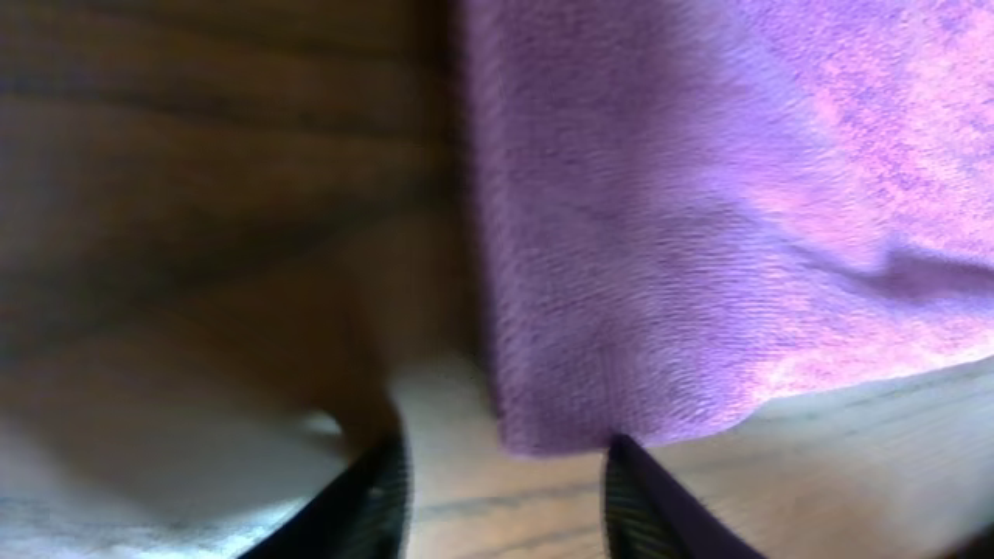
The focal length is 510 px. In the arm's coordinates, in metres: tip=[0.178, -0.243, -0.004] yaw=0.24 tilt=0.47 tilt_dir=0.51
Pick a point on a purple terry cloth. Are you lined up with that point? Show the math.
Purple terry cloth: at (733, 146)
Where the gripper would land: (480, 436)
Offset right in the image ≈ 0.051 m
Offset up in the image ≈ 0.057 m
Image right, in the arm's axes = (cos(yaw), sin(yaw)) = (cos(0.24), sin(0.24)) = (0.971, 0.238)
Image up, in the arm's axes = (-sin(yaw), cos(yaw)) = (-0.238, 0.971)
Move = offset right · image right + offset up · image up = 0.051 · (0.971, 0.238) + 0.057 · (-0.238, 0.971) = (0.036, 0.067) m
Goal = tip + move = (0.178, -0.243) + (0.036, 0.067) = (0.214, -0.176) m
Length of the move = √(0.036² + 0.067²) = 0.076 m
Lined up (within 0.02 m)? 0.076 ≥ 0.02, so no
